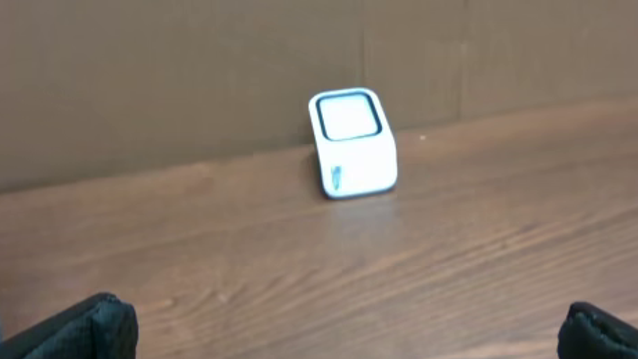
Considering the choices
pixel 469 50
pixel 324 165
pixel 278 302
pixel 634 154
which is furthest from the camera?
pixel 469 50

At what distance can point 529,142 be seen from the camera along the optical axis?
604 millimetres

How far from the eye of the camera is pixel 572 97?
69.4 centimetres

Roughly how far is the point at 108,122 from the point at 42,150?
0.325ft

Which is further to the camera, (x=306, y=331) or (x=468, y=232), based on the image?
(x=468, y=232)

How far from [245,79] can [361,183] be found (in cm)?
21.9

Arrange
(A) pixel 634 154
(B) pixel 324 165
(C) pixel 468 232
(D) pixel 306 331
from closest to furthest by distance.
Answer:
(D) pixel 306 331
(C) pixel 468 232
(B) pixel 324 165
(A) pixel 634 154

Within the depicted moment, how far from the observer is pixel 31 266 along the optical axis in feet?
1.600

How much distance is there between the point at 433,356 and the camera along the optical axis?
35.1cm

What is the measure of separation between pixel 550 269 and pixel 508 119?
0.316 m

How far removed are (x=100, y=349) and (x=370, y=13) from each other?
562mm

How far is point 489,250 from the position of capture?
1.446ft

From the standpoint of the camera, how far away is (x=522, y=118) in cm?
66.4

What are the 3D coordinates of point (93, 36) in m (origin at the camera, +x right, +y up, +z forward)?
(-0.275, 0.174, 0.555)

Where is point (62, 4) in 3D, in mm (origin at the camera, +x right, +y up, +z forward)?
(-300, 205, 533)

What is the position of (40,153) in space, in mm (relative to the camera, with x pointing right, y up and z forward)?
(-376, 36, 625)

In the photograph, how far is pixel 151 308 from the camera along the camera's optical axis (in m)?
0.422

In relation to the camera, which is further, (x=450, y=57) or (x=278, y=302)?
(x=450, y=57)

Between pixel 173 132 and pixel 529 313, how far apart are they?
19.42 inches

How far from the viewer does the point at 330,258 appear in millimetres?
454

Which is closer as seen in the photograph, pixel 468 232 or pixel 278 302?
pixel 278 302

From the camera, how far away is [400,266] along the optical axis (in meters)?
0.433

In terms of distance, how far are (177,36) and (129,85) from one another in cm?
9.2
